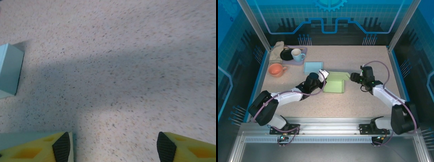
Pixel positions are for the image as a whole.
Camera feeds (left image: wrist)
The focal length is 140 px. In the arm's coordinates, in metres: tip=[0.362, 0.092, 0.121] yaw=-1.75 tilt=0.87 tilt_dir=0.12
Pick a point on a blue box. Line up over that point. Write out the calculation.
Blue box: at (9, 70)
Spot straight below the gripper: (139, 139)
Gap right in the picture: about -0.257 m
Gap up in the picture: about 0.137 m
Picture right, in the arm's axes = (cos(yaw), sin(yaw)) = (cos(-1.75), sin(-1.75)) = (-0.178, -0.984)
Picture up, in the arm's axes = (-sin(yaw), cos(yaw)) = (0.984, -0.178)
Move = gap right * picture right + gap up * picture up = -0.257 * (-0.178, -0.984) + 0.137 * (0.984, -0.178) = (0.181, 0.229) m
New position = tip + move = (0.362, 0.092) + (0.181, 0.229) = (0.543, 0.321) m
Length of the move = sqrt(0.181^2 + 0.229^2) = 0.292 m
Lined up before moving (within 0.02 m)? 0.292 >= 0.02, so no
